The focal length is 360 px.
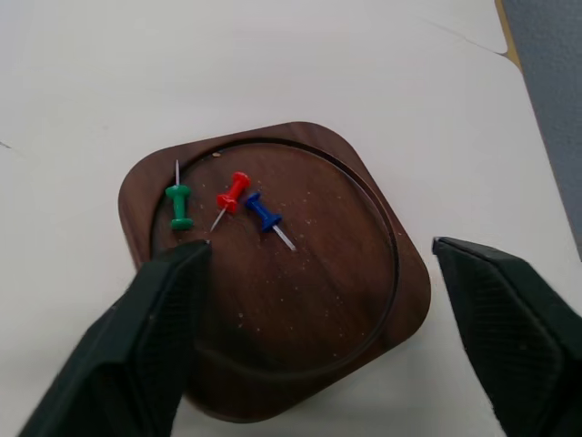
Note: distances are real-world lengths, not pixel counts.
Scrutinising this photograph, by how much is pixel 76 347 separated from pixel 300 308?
71 millimetres

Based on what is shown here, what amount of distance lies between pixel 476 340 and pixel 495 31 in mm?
304

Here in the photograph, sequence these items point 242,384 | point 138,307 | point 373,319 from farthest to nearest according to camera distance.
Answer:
point 373,319 → point 242,384 → point 138,307

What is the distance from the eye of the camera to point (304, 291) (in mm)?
121

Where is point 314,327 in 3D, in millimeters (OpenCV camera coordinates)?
(9, 35, 116)

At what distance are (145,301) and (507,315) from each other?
0.07 m

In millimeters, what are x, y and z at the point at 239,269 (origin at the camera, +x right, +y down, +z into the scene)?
(-15, 17, 118)

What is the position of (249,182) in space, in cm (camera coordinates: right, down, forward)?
(-1.3, -1.3, 13.2)

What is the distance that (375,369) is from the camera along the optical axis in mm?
122

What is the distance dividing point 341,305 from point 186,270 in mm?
62

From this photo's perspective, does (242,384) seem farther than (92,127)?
No

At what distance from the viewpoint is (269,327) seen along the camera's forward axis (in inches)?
4.41

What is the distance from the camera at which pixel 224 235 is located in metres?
0.12

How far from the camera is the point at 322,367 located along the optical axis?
0.360 ft

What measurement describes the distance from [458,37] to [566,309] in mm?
265

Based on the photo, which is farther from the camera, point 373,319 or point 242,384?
point 373,319

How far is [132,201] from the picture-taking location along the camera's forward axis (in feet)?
0.38

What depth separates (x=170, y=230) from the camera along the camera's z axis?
0.12 meters

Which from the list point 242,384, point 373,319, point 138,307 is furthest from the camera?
point 373,319

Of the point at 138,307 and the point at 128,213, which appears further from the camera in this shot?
the point at 128,213

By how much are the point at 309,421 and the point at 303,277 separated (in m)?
0.04

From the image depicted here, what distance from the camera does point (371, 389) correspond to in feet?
0.39

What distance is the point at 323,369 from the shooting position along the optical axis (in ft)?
0.36
